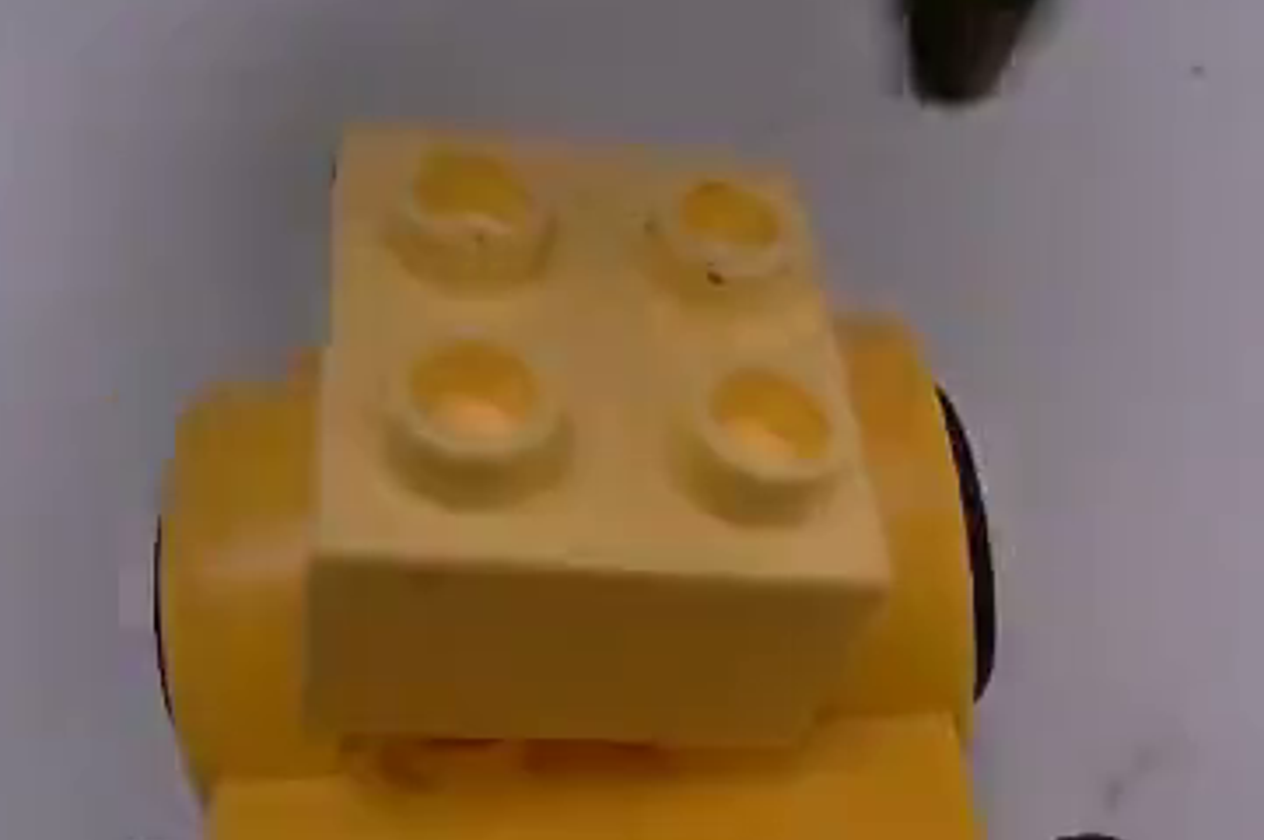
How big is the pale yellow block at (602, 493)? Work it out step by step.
Real span ≈ 3.8 cm
Opposite edges: (595, 740), (612, 152)
Apparent span = sqrt((612 - 595)^2 + (740 - 152)^2) = 588 px
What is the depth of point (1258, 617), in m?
0.119
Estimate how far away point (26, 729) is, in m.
0.120
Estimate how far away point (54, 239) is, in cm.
16.2
